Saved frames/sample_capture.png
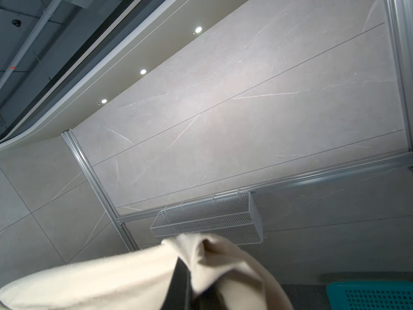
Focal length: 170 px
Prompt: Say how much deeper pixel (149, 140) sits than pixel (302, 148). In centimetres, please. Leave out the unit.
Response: 15.0

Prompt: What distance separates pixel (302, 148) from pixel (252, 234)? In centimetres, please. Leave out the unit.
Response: 30.5

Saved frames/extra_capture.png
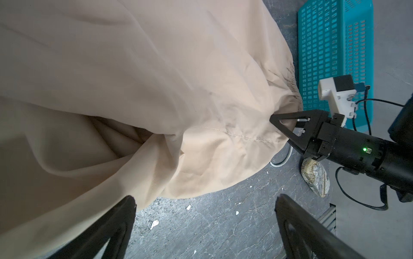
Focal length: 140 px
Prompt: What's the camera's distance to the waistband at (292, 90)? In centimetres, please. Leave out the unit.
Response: 32.8

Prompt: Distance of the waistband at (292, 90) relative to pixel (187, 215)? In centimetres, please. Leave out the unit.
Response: 32.2

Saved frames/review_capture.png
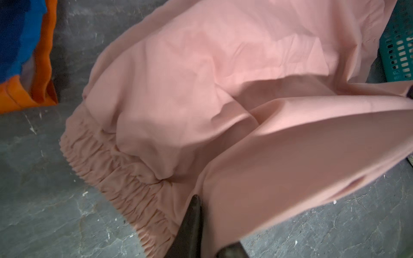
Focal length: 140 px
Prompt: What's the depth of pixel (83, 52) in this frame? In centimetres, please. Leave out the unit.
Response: 14.3

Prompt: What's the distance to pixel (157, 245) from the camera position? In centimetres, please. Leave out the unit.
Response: 13.5

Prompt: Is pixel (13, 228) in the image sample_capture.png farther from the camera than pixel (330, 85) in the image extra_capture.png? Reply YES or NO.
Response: YES.

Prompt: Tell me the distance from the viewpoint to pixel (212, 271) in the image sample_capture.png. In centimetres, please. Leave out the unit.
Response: 7.3

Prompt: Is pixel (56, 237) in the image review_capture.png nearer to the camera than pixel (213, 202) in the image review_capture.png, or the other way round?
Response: pixel (213, 202) in the image review_capture.png

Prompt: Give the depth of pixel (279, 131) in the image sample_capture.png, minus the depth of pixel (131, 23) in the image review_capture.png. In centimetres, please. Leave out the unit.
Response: 39.7

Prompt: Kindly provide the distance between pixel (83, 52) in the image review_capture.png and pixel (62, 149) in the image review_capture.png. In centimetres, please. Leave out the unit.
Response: 8.9

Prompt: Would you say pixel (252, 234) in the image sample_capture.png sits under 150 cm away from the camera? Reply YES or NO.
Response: YES.

